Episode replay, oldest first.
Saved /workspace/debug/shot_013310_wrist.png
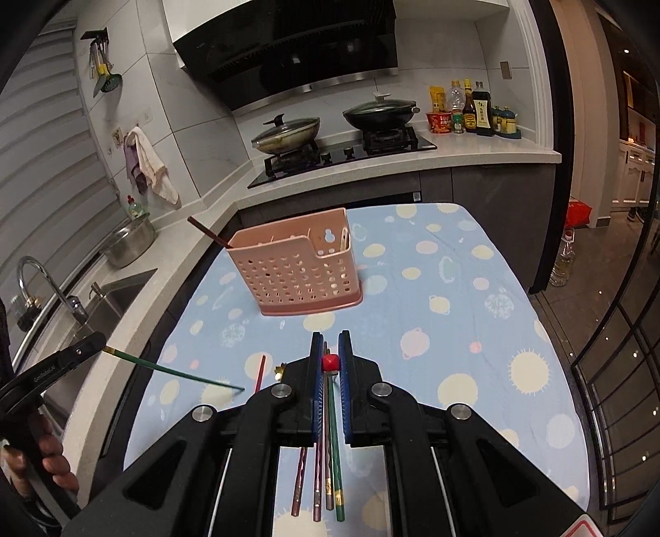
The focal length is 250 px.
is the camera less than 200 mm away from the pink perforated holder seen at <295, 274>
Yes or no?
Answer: No
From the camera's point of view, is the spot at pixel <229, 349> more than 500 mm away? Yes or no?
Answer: No
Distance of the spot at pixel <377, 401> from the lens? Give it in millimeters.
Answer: 71 mm
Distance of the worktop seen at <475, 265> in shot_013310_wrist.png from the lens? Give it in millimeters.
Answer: 416 mm
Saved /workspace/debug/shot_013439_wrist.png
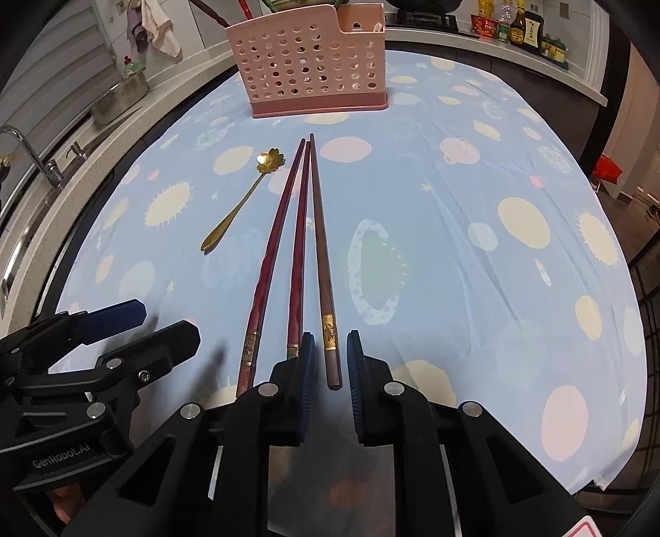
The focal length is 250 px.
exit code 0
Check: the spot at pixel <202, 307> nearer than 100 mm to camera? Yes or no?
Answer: No
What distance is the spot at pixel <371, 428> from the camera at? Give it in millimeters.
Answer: 64 mm
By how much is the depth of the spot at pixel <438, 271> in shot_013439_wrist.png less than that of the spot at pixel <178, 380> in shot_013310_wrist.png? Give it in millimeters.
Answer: 223 mm
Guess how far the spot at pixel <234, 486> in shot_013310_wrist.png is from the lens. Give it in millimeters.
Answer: 38 mm
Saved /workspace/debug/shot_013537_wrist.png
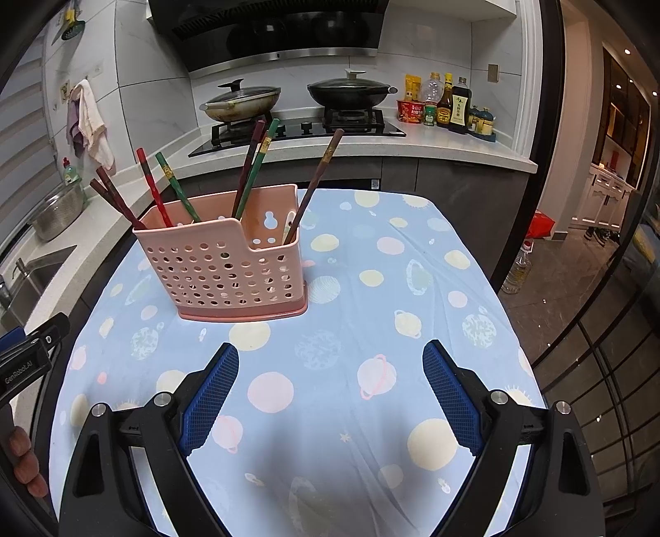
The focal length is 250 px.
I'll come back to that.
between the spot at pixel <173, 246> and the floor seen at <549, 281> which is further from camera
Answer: The floor seen at <549, 281>
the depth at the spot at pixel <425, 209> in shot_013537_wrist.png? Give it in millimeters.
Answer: 501 mm
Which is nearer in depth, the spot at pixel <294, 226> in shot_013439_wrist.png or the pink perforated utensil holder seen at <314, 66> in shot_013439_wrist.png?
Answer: The spot at pixel <294, 226> in shot_013439_wrist.png
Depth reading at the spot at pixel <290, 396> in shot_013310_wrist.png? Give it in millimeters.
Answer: 73 mm
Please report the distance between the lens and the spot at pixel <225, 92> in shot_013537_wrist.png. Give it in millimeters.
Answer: 942 mm
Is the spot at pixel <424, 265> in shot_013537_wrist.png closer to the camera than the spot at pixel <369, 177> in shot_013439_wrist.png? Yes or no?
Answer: No
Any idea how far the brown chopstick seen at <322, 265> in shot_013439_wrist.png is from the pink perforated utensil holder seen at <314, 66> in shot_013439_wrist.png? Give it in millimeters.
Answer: 244 mm
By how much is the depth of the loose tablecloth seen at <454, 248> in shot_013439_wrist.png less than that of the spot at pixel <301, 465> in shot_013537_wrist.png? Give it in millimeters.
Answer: 33 mm
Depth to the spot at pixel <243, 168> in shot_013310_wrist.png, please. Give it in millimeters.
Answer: 1238 mm
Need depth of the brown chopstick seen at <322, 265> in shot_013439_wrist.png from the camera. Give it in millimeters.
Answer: 161 mm
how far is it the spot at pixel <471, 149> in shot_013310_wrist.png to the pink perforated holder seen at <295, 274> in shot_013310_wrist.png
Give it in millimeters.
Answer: 815 mm
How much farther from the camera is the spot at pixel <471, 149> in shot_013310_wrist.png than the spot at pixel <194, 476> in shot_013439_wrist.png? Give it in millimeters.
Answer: 704 mm
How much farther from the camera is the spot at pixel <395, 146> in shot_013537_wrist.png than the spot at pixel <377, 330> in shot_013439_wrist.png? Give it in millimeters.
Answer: 539 mm
